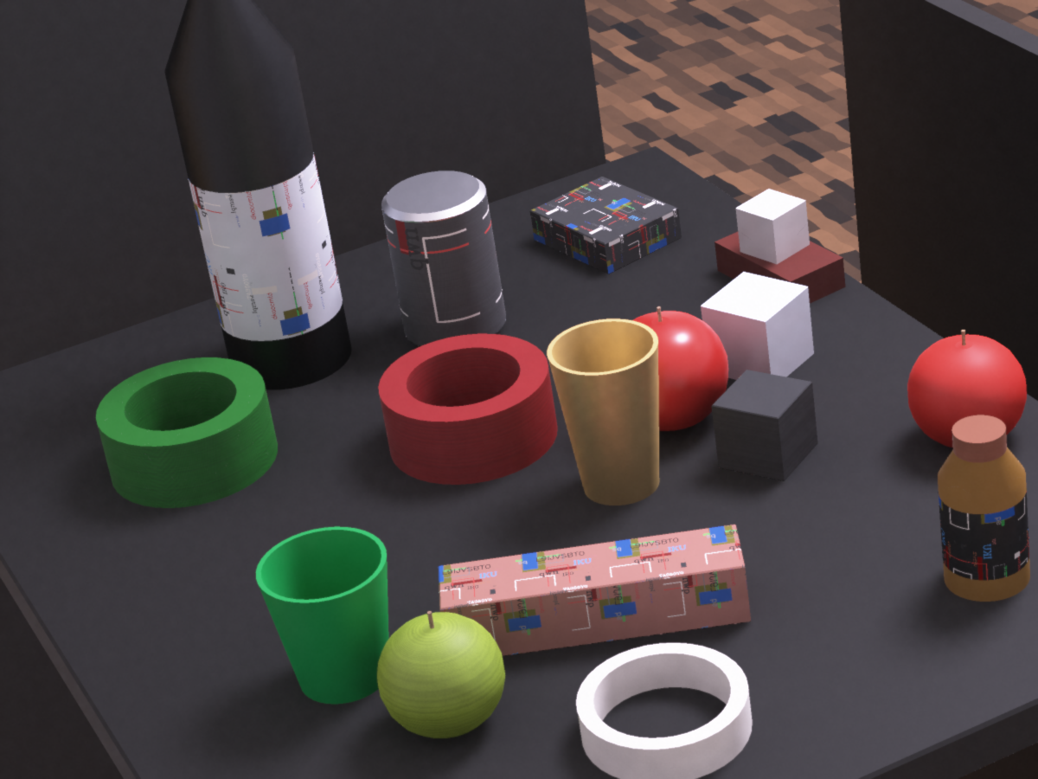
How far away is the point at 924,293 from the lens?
84.67 inches

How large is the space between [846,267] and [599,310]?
2.002m

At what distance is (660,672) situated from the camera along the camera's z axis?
1453 millimetres

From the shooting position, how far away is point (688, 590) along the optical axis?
1488 mm

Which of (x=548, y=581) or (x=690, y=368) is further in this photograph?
(x=690, y=368)

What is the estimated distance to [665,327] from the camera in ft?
5.460

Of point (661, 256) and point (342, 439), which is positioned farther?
point (661, 256)

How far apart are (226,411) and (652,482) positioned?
0.952 feet

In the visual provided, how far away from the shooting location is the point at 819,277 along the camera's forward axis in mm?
1814

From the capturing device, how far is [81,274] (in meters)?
2.033

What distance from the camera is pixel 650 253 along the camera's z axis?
191.6 cm

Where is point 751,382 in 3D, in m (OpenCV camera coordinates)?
(0.148, -0.005, 1.643)

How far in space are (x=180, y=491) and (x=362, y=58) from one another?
0.510 m

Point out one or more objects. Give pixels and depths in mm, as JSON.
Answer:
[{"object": "can", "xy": [444, 256], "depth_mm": 1787}, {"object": "box", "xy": [602, 590], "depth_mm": 1485}]

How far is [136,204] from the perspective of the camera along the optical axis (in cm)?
202.9

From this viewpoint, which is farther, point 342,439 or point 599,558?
point 342,439

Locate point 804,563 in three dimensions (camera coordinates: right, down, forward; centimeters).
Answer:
(17.1, 10.4, 154.5)

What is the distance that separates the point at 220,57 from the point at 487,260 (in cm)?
24.3
